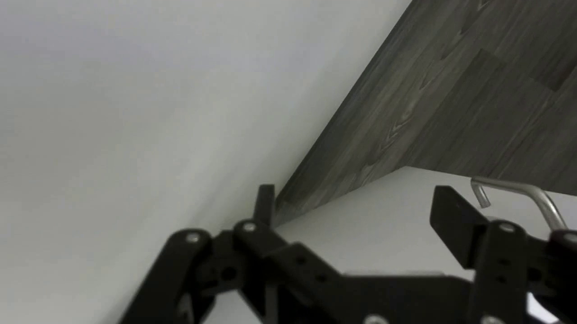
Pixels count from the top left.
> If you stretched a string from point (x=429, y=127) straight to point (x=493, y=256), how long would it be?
It's about 98.9cm.
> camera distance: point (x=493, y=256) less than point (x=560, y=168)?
Yep.
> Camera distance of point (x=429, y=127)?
Looks like 100.4cm.
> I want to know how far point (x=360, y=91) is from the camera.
Depth: 104.2cm.
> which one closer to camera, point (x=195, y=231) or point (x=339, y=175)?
It looks like point (x=195, y=231) is nearer.
